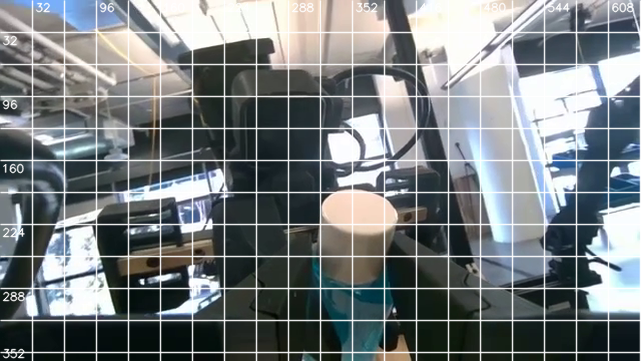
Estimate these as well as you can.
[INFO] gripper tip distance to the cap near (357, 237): 0.02 meters.
